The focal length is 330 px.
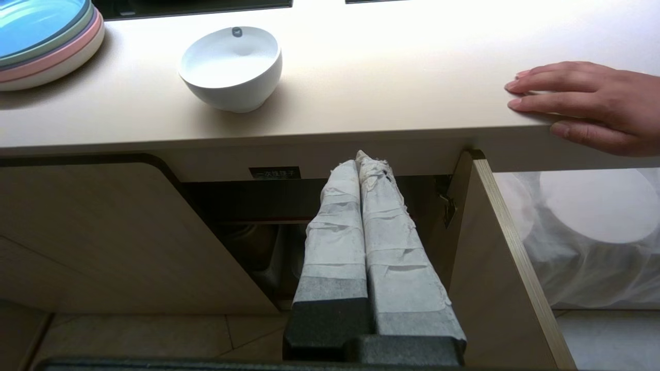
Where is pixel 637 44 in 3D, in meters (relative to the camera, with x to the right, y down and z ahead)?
(0.386, -0.182, 0.416)

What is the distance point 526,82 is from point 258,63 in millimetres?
311

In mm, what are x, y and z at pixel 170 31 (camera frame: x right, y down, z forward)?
(-249, -243, 510)

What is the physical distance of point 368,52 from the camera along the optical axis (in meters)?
0.45

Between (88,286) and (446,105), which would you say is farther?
(88,286)

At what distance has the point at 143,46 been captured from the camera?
493 millimetres

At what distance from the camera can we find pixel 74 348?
3.750 ft

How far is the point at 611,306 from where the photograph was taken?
3.066 feet

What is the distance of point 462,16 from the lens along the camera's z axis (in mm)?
478

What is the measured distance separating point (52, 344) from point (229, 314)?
0.64 meters

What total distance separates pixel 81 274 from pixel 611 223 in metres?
1.22

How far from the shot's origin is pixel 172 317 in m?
1.18

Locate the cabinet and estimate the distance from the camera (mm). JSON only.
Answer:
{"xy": [103, 231], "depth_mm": 588}

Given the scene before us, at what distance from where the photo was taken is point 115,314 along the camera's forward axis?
119.3 centimetres

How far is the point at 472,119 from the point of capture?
364 millimetres

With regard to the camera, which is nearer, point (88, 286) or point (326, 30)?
point (326, 30)

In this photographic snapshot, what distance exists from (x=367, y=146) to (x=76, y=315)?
4.497 feet

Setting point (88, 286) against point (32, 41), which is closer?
point (32, 41)
